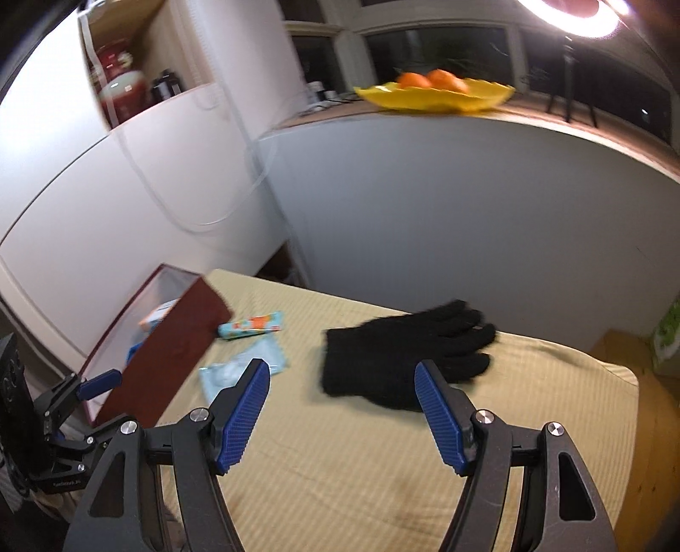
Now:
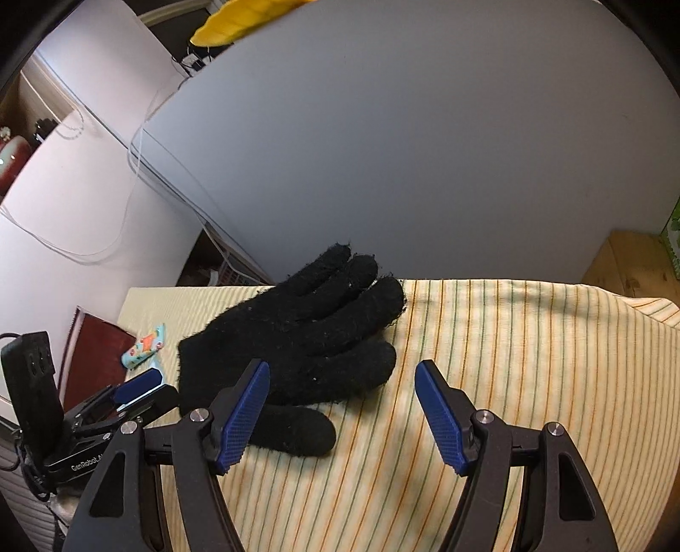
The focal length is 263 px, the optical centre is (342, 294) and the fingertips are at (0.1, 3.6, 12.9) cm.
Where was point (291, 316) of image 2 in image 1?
[432, 332]
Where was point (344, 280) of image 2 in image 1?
[463, 319]
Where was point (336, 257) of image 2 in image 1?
[458, 306]
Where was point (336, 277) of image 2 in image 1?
[459, 317]
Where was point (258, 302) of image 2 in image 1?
[404, 319]
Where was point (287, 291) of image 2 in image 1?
[427, 317]
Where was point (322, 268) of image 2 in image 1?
[450, 310]
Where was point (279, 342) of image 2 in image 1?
[417, 345]
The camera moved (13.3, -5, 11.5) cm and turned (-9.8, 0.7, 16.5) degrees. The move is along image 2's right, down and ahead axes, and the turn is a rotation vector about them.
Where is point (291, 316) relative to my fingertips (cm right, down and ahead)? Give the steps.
In image 1: (432, 332)
Lens distortion: small
Corrected for the turn = (432, 332) rotated by (9.8, -0.7, -16.5) degrees = (429, 261)
Parallax in x = 429 − 291 = 138 px
Pixels from centre = 429 − 342 = 87 px
Depth = (focal length × move right − pixels from centre × move ahead) / parallax = (263 × 13.3 − 87 × 11.5) / 138 = (3497.9 − 1000.5) / 138 = 2497.4 / 138 = 18.1 cm
Right of the camera = (x − centre x) × depth / focal length = (291 − 342) × 18.1 / 263 = -3.5 cm
Down from the camera = (y − centre y) × depth / focal length = (316 − 294) × 18.1 / 263 = 1.5 cm
Offset = (right, down, depth) − fingertips = (-3.5, 1.5, 18.1) − (0.1, 3.6, 12.9) = (-3.6, -2.1, 5.2) cm
Would closing now pinch that exact spot? no
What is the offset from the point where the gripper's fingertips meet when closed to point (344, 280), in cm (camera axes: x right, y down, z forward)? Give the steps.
In image 1: (463, 319)
Lens distortion: too large to triangulate
Depth by eye ≈ 16.8 cm
Right of the camera = (x − centre x) × depth / focal length = (344 − 342) × 16.8 / 263 = 0.1 cm
Down from the camera = (y − centre y) × depth / focal length = (280 − 294) × 16.8 / 263 = -0.9 cm
Offset = (right, down, depth) − fingertips = (0.1, -0.9, 16.8) − (0.1, 3.6, 12.9) = (0.0, -4.5, 3.9) cm
Would closing now pinch that exact spot? no
